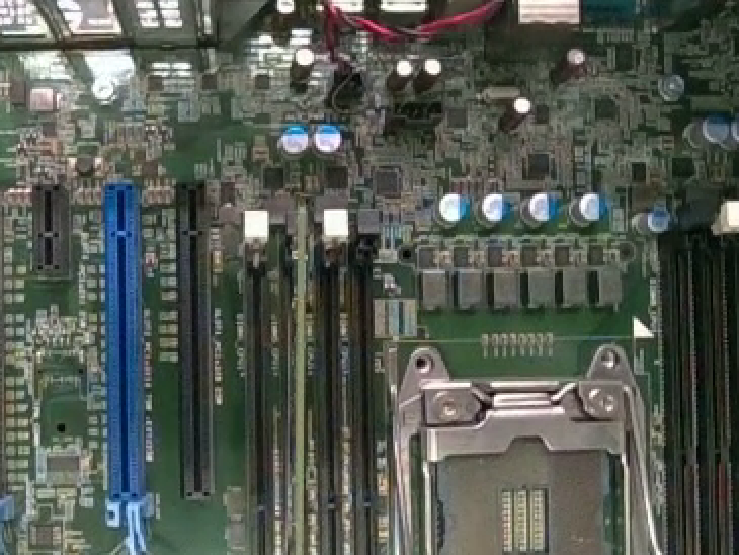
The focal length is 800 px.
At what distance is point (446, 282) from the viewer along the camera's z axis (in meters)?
0.24

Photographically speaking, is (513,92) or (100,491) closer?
(100,491)

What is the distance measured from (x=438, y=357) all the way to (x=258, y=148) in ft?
0.27

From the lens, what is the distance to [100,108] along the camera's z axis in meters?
0.23

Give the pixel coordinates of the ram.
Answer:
[300,412]

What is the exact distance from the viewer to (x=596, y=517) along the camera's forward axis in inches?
9.51

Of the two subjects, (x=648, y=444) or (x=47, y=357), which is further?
(x=648, y=444)

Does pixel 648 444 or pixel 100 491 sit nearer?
pixel 100 491

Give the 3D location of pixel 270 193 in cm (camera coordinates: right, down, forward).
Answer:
(-3.0, -2.5, 23.8)

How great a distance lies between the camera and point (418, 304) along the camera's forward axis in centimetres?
24.1

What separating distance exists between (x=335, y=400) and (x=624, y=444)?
0.09 m

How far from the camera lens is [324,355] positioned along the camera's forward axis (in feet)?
0.77

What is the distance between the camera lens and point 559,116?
25.5 centimetres

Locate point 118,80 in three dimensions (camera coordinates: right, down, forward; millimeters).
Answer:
(-75, -59, 234)

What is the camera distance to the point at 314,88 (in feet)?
0.80

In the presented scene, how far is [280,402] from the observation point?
9.09 inches

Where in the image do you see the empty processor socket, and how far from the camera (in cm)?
[523,521], 23.8 cm

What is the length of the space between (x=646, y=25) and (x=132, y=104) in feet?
0.52

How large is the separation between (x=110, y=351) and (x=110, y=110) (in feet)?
0.24
